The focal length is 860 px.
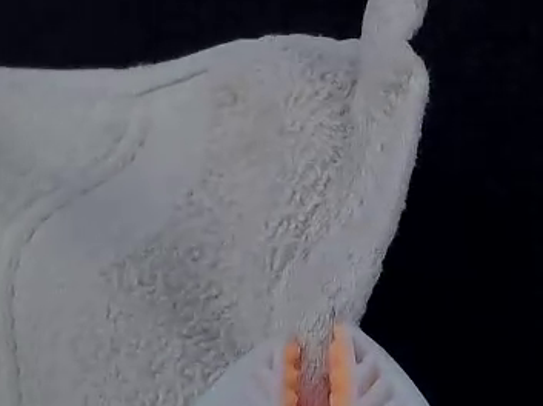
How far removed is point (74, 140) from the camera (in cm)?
17.7

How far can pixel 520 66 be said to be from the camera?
0.602ft

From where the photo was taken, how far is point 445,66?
190 mm

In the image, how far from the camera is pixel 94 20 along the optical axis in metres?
0.234

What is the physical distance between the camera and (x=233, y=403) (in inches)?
4.27

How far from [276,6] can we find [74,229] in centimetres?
8.3

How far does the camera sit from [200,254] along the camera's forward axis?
15.4 centimetres

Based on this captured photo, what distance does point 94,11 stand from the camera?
236 millimetres

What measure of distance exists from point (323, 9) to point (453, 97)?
4.3 cm

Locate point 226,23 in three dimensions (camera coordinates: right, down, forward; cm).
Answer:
(-1.2, -4.6, 21.6)

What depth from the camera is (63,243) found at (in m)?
0.166

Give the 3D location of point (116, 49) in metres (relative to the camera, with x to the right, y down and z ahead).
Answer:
(-0.042, -0.042, 0.226)

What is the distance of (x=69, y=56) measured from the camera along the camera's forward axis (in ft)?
0.757

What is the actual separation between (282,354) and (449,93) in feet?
0.300

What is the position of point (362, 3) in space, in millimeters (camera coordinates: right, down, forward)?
(22, -49, 205)
